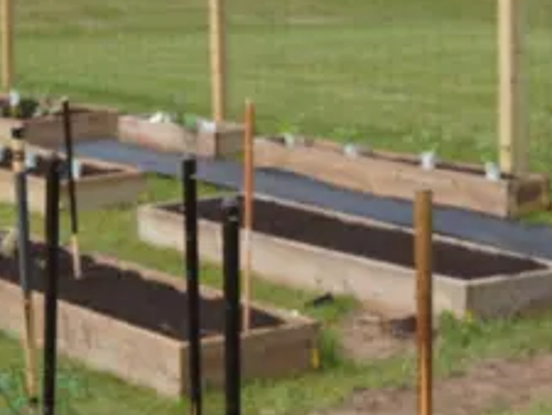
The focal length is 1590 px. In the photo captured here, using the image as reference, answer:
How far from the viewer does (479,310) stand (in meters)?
7.69

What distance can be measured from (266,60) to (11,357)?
570 inches

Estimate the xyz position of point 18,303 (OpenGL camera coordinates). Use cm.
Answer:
(-122, -45, -751)

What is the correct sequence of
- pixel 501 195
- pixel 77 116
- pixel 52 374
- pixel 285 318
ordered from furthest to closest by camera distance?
pixel 77 116 > pixel 501 195 > pixel 285 318 > pixel 52 374

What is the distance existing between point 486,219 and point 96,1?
19.1 metres

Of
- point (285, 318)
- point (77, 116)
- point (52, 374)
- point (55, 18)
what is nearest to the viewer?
point (52, 374)

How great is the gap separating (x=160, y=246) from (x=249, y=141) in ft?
10.7

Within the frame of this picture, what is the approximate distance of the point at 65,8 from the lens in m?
27.4

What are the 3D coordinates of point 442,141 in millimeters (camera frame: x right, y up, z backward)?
(1447, 578, -14008)

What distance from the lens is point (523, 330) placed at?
25.1 feet

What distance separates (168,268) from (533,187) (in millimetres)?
2753

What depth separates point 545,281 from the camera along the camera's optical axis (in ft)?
26.1

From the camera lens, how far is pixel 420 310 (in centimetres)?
350

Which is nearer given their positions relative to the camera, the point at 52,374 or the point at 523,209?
the point at 52,374

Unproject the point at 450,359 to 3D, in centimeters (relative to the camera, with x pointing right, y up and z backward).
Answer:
(78, -68, -721)

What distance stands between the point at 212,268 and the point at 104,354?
2071mm

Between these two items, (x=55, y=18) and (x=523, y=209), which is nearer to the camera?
(x=523, y=209)

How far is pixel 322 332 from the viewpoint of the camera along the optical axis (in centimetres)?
752

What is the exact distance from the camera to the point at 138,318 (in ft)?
23.2

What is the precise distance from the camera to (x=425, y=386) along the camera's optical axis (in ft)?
11.8

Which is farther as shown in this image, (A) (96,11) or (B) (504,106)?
(A) (96,11)

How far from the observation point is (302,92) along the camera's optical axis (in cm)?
1790

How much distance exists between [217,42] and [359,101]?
14.1 feet
